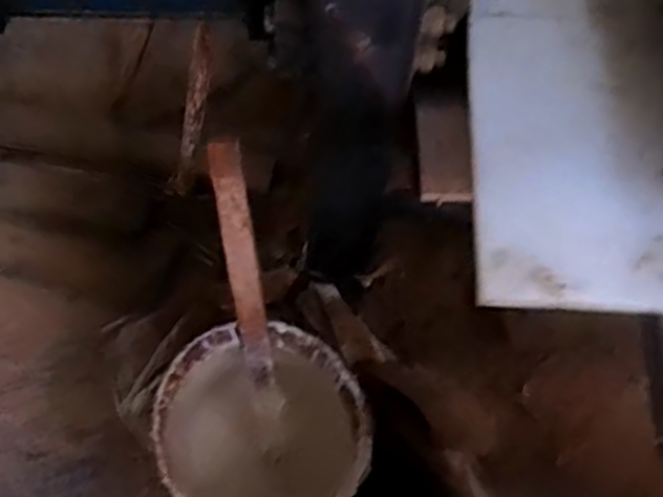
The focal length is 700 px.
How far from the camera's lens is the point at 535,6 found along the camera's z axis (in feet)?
2.246

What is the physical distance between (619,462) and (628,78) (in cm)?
87.6

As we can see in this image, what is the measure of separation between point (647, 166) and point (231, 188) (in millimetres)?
457

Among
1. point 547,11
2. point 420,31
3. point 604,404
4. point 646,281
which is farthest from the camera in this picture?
point 604,404

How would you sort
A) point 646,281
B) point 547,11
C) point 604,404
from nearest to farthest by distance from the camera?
point 646,281
point 547,11
point 604,404

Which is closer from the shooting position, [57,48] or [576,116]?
[576,116]

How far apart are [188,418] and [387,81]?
0.663m

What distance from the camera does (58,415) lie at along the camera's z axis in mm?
1324

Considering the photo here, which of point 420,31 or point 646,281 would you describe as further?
point 420,31

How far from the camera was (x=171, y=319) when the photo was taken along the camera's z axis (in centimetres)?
136.9

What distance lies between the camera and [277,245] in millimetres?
1462

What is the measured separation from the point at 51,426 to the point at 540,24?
1114mm

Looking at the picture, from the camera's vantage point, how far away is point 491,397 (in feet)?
4.565

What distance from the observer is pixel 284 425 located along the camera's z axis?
1010 millimetres

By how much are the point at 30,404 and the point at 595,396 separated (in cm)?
107.5

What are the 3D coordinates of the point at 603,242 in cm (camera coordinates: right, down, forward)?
(21.6, -0.5, 57.0)

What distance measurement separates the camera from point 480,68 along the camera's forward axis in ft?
2.092

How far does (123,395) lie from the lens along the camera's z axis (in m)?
1.321

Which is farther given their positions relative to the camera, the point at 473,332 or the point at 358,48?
the point at 473,332

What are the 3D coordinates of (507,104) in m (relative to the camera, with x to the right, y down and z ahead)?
(0.151, -0.125, 0.616)

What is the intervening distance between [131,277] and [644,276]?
1.146 meters

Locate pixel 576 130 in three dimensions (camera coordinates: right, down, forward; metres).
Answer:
(0.208, -0.100, 0.608)

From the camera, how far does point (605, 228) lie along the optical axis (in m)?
0.575
